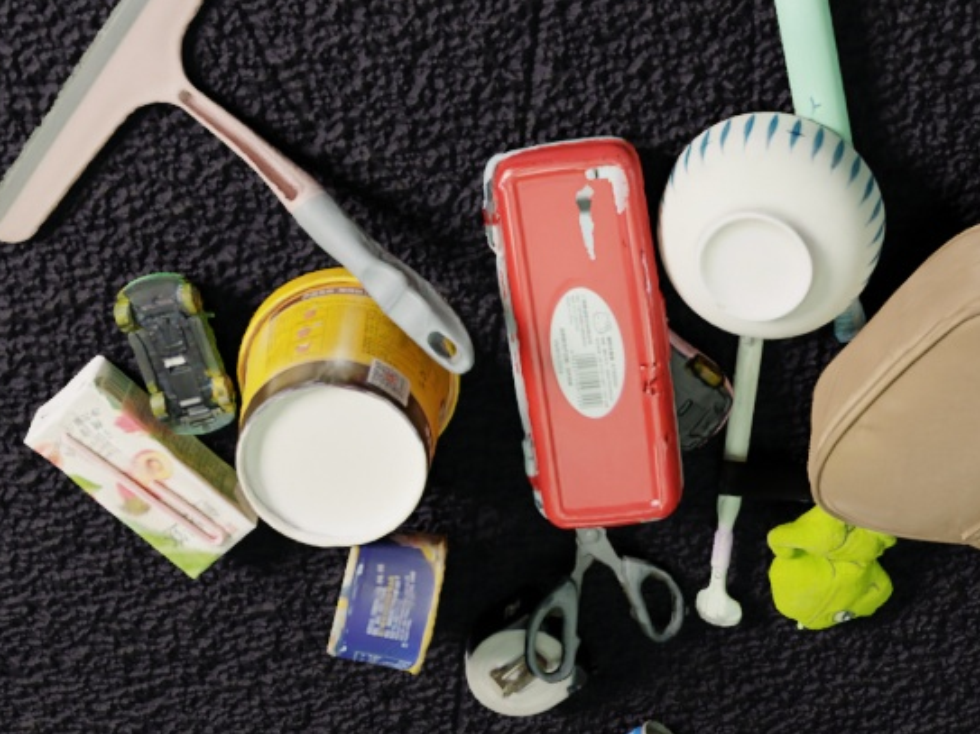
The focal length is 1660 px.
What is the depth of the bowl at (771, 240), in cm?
83.3
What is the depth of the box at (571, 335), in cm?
85.5
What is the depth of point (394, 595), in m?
0.86
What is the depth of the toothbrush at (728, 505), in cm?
93.6
